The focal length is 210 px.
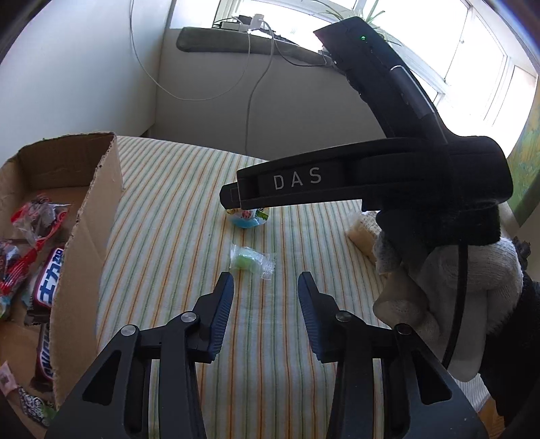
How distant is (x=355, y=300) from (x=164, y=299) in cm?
16.1

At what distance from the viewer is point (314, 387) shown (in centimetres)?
11.0

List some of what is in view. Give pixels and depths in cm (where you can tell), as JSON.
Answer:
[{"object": "candy", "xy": [249, 261], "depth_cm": 15.7}, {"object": "pouch", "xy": [248, 216], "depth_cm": 18.2}, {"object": "box", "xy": [84, 242]}]

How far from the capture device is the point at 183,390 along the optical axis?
0.133 feet

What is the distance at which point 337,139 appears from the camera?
0.57 m

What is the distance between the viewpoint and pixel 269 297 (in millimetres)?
152

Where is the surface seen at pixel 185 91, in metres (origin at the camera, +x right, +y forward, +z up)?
(-0.228, 0.470, 0.377)

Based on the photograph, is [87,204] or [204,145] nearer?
[87,204]

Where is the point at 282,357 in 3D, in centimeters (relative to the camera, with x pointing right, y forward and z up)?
(1.2, 12.3, -9.2)

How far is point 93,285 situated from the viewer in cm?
10.0

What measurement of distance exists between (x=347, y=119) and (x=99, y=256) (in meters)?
0.64

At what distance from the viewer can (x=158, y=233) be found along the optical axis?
16.1cm

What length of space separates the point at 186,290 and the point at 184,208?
0.08 meters

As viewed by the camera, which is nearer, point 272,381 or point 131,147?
point 272,381

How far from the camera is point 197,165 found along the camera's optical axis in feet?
0.76

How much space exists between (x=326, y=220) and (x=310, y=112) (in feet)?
1.39

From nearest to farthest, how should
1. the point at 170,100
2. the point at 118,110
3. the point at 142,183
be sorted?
the point at 142,183 < the point at 118,110 < the point at 170,100

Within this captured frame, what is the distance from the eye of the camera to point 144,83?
37.8cm
